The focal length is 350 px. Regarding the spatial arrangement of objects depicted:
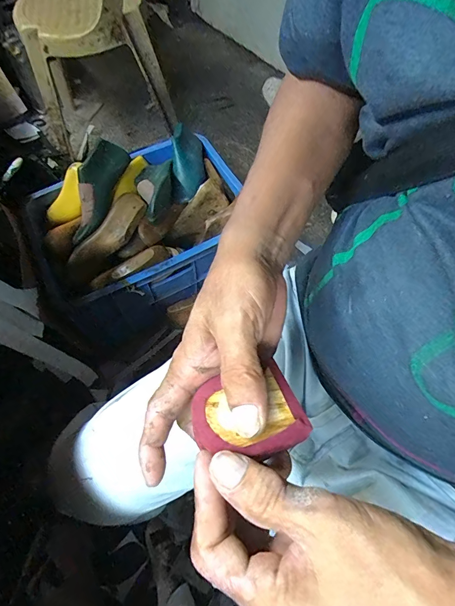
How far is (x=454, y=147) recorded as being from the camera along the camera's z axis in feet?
0.708

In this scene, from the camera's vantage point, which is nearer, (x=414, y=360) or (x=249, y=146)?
(x=414, y=360)

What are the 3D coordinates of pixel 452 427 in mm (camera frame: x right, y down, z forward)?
(149, 83, 246)

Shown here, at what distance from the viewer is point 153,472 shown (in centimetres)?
22.4

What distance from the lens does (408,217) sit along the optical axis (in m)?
0.255

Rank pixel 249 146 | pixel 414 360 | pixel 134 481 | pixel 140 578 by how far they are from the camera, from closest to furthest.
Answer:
pixel 414 360
pixel 134 481
pixel 140 578
pixel 249 146

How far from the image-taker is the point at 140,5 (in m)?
1.059

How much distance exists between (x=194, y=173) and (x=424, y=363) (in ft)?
2.568

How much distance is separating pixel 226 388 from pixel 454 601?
0.136 meters

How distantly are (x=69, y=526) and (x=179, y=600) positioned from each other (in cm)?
28.0

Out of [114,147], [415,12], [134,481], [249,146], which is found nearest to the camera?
[415,12]

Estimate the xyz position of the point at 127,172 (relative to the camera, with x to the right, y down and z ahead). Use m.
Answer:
(-0.255, -0.330, 0.876)

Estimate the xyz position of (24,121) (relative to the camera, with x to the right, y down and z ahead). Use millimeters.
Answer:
(-788, -702, 1320)

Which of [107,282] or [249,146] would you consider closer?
[107,282]

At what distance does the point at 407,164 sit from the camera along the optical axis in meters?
0.259

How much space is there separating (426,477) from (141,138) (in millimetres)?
1436

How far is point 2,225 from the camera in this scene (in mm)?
770

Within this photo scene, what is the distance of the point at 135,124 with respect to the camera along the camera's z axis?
4.531ft

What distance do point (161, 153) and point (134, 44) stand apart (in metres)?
0.416

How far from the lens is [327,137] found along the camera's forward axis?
317 millimetres

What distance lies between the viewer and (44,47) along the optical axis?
95.0cm

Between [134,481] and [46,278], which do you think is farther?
[46,278]

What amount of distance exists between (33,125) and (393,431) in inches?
62.49
